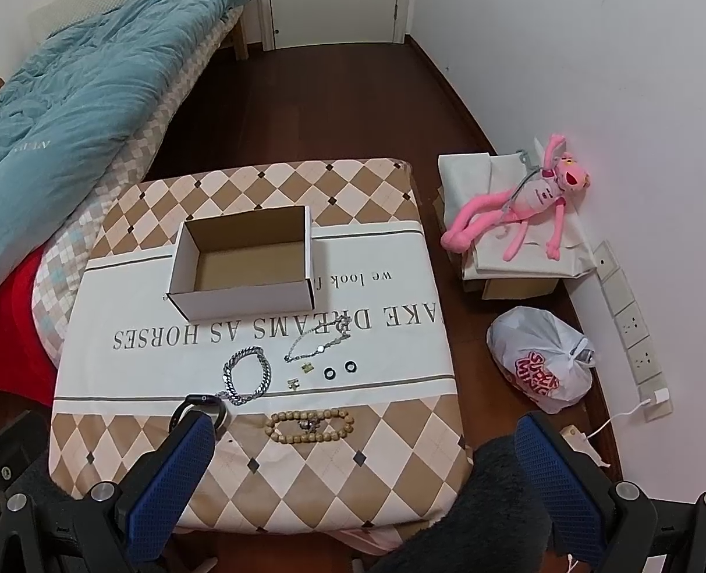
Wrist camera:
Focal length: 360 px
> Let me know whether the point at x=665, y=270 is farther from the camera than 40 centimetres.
yes
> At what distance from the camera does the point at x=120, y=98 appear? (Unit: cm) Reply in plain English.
Estimated at 58.7 centimetres.
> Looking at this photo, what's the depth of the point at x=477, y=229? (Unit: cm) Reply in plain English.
80.8 centimetres from the camera.
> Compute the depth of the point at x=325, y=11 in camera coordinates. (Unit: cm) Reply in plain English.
Roughly 176.4 centimetres from the viewpoint.
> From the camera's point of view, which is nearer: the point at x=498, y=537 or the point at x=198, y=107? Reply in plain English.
The point at x=498, y=537 is nearer.
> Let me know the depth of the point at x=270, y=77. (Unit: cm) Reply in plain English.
Around 170.8 centimetres.
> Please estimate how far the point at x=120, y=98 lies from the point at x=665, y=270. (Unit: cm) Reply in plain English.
They're about 120.1 centimetres apart.
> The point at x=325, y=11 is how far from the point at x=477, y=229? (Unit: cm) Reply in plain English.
~192.5 centimetres
